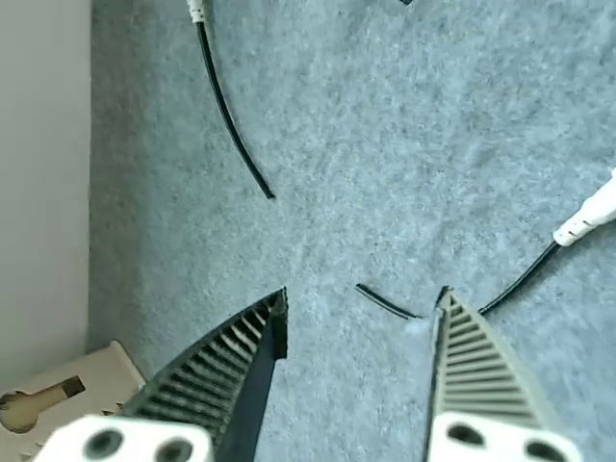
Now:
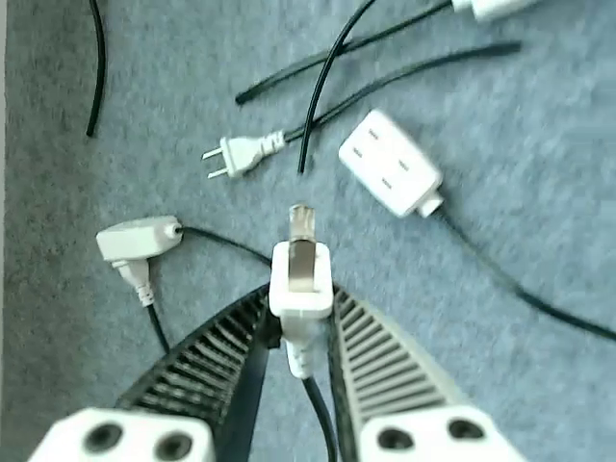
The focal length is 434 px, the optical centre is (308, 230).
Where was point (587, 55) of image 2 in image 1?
out of view
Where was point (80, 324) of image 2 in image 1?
[147, 63]
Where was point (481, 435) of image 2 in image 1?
on the gripper
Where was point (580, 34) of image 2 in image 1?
out of view
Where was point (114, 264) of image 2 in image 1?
out of view
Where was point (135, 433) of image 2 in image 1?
on the gripper
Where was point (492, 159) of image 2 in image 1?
out of view
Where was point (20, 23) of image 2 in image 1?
out of view
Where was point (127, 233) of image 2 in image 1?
out of view
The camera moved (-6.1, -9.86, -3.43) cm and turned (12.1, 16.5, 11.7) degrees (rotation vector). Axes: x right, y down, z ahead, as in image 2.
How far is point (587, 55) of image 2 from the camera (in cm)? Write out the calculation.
Same point in image 1: out of view, so can't triangulate
Depth by eye ≈ 19.2 cm
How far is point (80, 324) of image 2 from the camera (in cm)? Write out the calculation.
Same point in image 1: (147, 63)
Lens distortion: small
With the camera's turn undone = (147, 63) rotated by (-12.1, -16.5, -11.7) degrees = (-30, 195)
Shift in y = 195 − 324 = -129 px
Pixels from centre = 195 − 230 = -35 px
Depth = (focal length × move down − pixels from centre × move ahead) ÷ shift = (434 × (-9.86) − (-35) × (-3.43)) ÷ (-129) = (-4279.24 − 120.05) ÷ (-129) = -4399.29 ÷ (-129) = 34.1 cm
